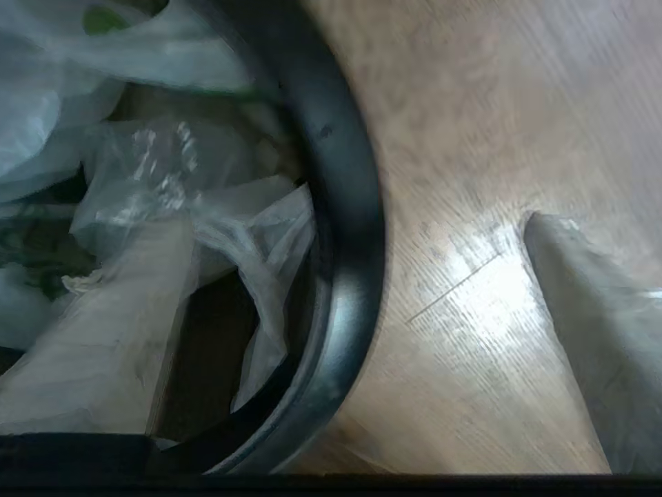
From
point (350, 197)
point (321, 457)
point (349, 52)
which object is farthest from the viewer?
point (321, 457)

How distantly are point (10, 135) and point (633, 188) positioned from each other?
527mm

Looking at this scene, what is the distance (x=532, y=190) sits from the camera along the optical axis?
18.04 inches

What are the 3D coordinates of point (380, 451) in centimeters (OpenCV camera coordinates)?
(6.3, 25.8, 56.9)

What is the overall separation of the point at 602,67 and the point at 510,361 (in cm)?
32.8

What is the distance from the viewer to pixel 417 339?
0.51 m

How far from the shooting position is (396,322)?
504mm

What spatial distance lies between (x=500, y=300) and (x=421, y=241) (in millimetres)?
121

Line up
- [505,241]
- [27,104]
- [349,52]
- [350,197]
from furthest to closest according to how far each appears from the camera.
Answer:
[505,241] → [349,52] → [27,104] → [350,197]

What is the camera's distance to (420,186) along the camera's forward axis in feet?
1.48

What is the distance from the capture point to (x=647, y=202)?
46.9 centimetres

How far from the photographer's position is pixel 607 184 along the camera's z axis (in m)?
0.46

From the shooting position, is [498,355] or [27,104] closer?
[27,104]

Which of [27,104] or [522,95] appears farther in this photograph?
[522,95]

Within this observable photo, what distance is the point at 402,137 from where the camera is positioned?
433 millimetres

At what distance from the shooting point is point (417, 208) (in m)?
0.46

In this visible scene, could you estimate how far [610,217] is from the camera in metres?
0.47

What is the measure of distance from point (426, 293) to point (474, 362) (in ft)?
0.38

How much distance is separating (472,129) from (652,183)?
8.05 inches

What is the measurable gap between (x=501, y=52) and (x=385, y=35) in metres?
0.11

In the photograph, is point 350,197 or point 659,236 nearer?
point 350,197

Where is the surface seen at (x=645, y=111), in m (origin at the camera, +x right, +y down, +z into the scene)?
(0.307, -0.134, 0.437)

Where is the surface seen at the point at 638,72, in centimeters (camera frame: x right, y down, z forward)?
(29.3, -16.8, 42.4)
